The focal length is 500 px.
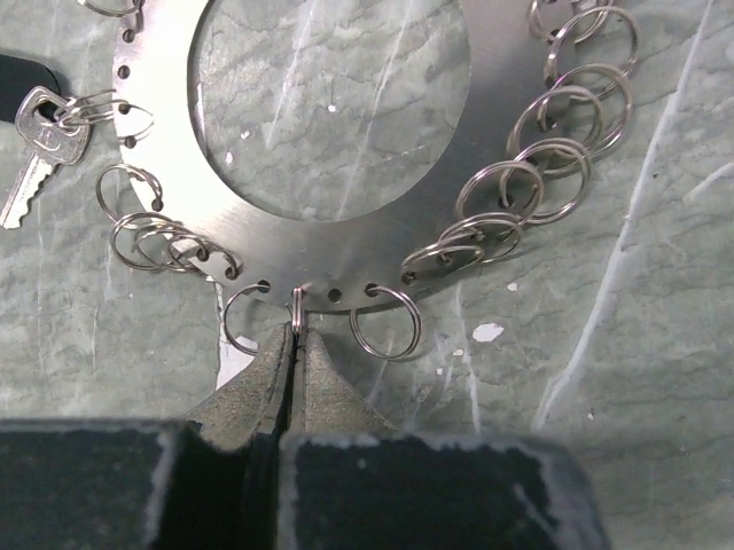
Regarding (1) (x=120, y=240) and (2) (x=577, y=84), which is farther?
(1) (x=120, y=240)

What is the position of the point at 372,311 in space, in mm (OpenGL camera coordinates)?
(1, -11, -155)

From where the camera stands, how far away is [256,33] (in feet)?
0.49

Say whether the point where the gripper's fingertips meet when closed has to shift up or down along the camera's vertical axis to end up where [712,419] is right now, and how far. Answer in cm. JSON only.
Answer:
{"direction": "down", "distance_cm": 2.2}

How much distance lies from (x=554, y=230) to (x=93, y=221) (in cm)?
15.0

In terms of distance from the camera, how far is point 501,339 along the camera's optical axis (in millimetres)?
151

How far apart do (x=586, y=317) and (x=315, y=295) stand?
7.9 centimetres

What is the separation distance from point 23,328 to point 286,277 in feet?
0.35

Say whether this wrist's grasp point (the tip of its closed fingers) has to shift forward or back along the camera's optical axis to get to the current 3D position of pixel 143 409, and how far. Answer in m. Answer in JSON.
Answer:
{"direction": "forward", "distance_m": 0.021}

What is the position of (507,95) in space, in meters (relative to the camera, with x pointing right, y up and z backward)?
(0.038, 0.050, -0.141)

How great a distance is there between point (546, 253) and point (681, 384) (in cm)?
5.2

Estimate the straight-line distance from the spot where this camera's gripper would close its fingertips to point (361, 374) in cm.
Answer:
2.5

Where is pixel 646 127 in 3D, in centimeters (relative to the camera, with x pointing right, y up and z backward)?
(7.5, 4.0, -14.1)

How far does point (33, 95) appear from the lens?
0.15 m

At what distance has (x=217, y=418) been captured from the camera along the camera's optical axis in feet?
0.25

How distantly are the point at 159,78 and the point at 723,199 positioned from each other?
167 millimetres

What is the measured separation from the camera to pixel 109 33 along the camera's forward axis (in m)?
0.16

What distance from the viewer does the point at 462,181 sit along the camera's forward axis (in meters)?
0.14

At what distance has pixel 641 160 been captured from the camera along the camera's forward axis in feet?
0.47

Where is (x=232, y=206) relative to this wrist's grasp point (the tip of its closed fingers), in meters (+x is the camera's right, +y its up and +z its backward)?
(-0.022, 0.040, -0.006)

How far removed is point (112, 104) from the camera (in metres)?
0.16

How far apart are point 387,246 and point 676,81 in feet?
0.29

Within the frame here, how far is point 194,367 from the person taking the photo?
165mm

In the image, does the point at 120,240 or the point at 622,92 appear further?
the point at 120,240
